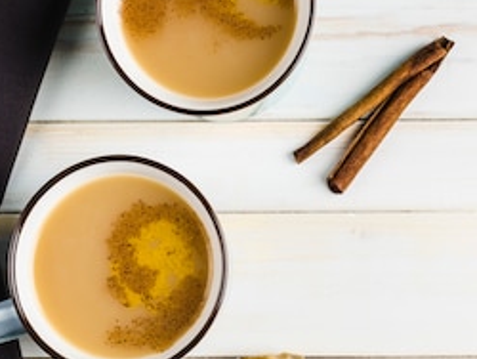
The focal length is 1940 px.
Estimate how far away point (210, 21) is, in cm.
75.5
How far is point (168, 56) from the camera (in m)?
0.757
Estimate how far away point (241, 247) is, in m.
0.791
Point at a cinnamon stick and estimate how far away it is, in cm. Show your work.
Pixel: (376, 96)
Edge pixels: (296, 159), (449, 39)
Size in the image = sqrt((449 - 296)^2 + (159 - 39)^2) = 194 px
True size: about 7.8 cm
Depth = focal length * true size / size in the image = 1940 * 7.8 / 194 = 78.0 cm
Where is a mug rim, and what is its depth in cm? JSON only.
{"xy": [199, 102], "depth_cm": 75.8}
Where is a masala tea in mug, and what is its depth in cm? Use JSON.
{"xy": [111, 270], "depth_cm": 75.0}
